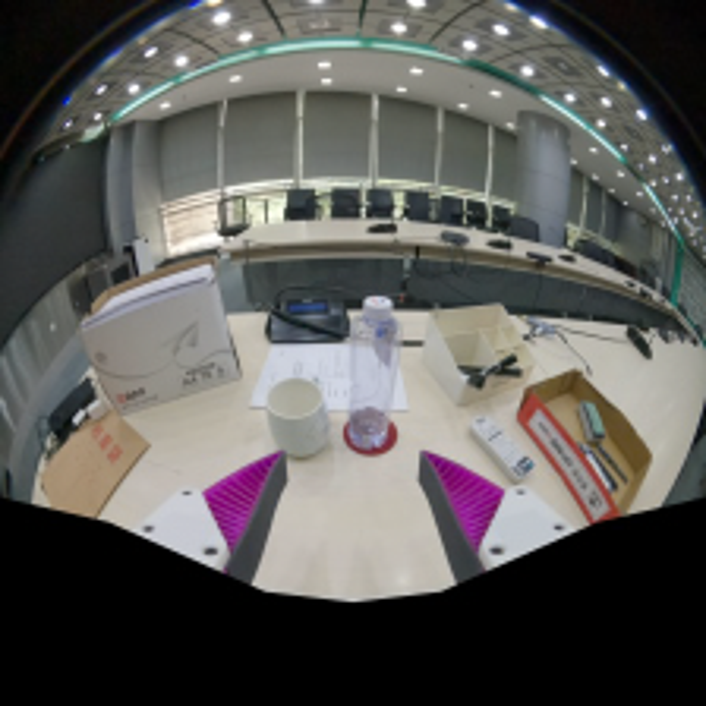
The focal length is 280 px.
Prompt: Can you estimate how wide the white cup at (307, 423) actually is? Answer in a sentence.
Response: From the image, the width of the white cup at (307, 423) is estimated at 7.7 cm.

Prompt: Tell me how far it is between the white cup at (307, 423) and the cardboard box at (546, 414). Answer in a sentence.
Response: As the crow flies, the white cup at (307, 423) to the cardboard box at (546, 414) is 40.7 cm.

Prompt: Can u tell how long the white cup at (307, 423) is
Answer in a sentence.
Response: In real life, the white cup at (307, 423) is about 11.3 cm long.

